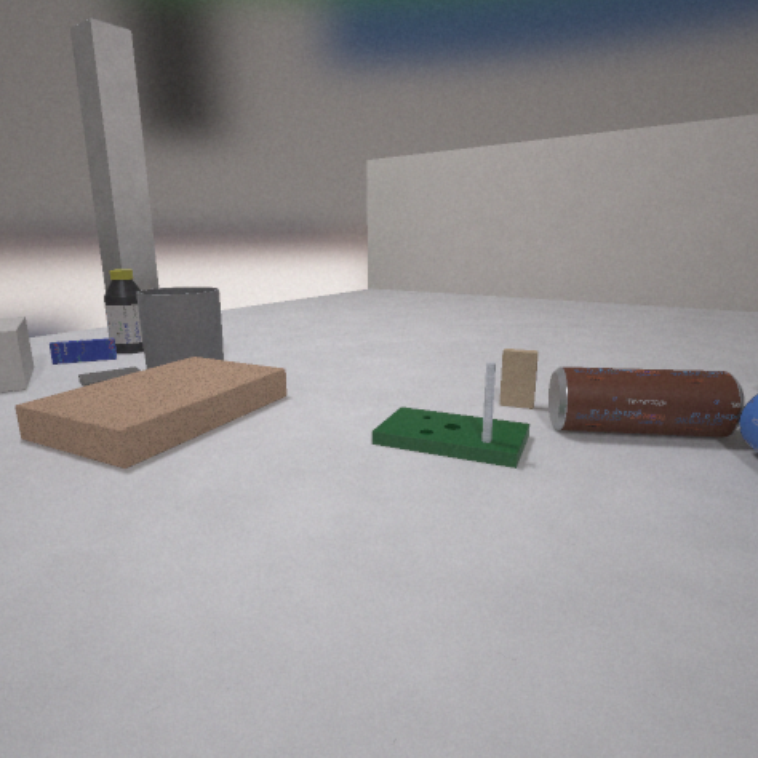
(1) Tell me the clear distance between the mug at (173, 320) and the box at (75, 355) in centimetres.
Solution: 6.6 cm
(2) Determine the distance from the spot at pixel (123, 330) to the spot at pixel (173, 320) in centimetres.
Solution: 19.2 cm
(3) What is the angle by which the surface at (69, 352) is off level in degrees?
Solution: 90°
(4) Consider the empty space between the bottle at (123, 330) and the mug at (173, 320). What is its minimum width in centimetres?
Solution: 6.9 cm
